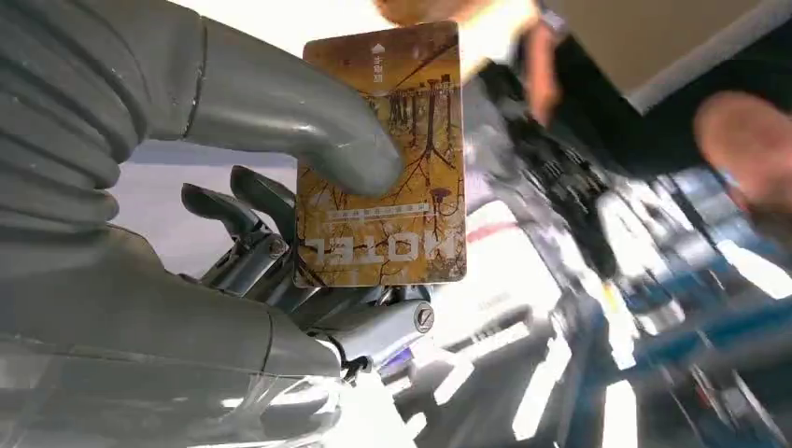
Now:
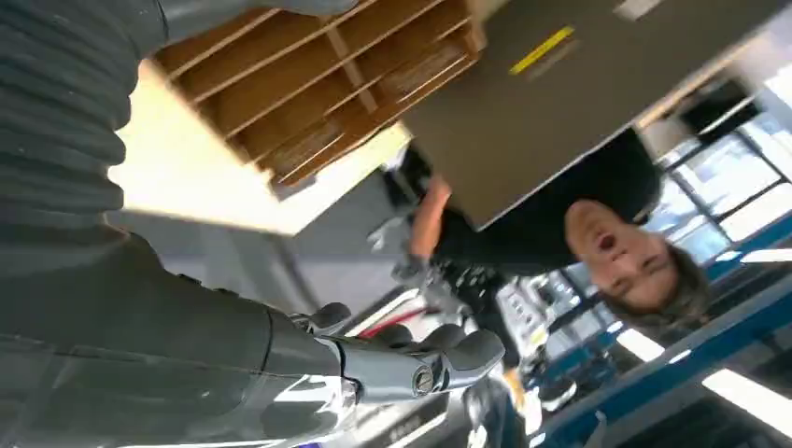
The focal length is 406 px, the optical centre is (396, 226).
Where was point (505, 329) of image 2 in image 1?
[606, 243]
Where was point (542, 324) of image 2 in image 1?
[648, 241]
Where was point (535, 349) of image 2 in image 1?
[637, 266]
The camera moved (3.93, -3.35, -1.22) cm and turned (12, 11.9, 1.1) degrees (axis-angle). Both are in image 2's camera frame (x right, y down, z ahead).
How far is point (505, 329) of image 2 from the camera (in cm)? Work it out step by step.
Same point in image 1: (606, 243)
Lens distortion: small
Corrected for the turn = (606, 243) rotated by (-12, -11.9, -1.1) degrees = (513, 322)
Shift in x = 513 - 505 = 8 px, too small to triangulate
Depth by eye ~ 201.6 cm
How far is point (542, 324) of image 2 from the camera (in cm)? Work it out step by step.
Same point in image 1: (648, 241)
Lens distortion: small
Corrected for the turn = (648, 241) rotated by (-12, -11.9, -1.1) degrees = (549, 319)
Shift in x = 549 - 542 = 7 px, too small to triangulate
Depth by eye ~ 208.9 cm
